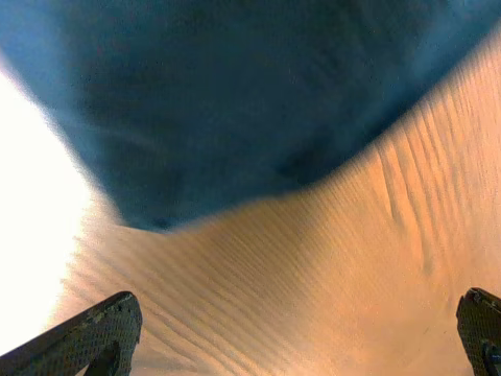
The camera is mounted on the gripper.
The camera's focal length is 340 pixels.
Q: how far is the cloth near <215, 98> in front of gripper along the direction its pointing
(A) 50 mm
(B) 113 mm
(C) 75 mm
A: (B)
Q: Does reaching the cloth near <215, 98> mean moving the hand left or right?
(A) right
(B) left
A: (B)
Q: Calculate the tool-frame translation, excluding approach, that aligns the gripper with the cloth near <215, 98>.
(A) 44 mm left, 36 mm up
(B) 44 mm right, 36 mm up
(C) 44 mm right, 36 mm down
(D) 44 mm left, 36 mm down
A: (A)
